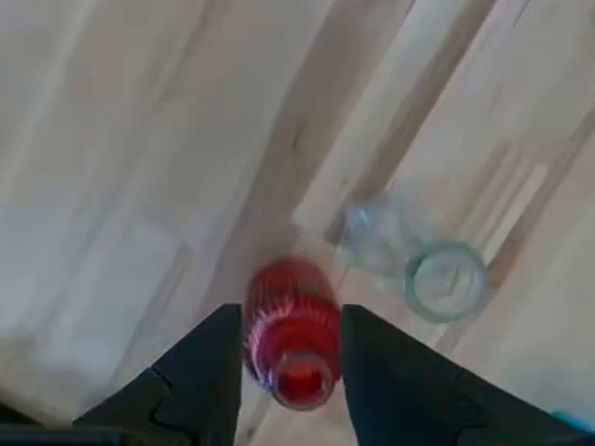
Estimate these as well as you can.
### Suppose you drive the end effector forward by 3 inches. Would you still come up short of the ribbed red vase?
Yes

### For this frame, decide whether the end effector is aligned with the ribbed red vase to within 1.7 inches.
No

